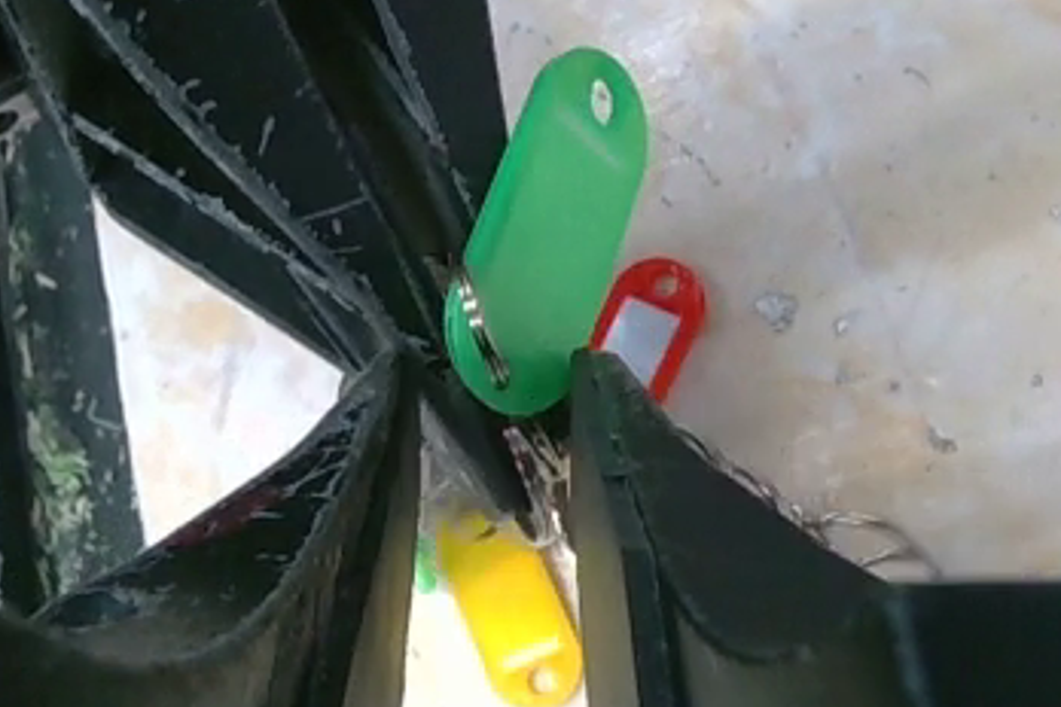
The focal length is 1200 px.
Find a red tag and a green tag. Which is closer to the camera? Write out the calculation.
Red tag: at (650, 318), depth ≈ 26.7 cm
Green tag: at (544, 248), depth ≈ 14.6 cm
Comparison: 14.6 < 26.7
Closer: green tag
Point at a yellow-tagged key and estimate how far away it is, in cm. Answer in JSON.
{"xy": [516, 623], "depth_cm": 24.5}
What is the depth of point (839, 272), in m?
0.26
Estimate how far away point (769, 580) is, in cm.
7.9
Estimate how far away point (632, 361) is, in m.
0.27
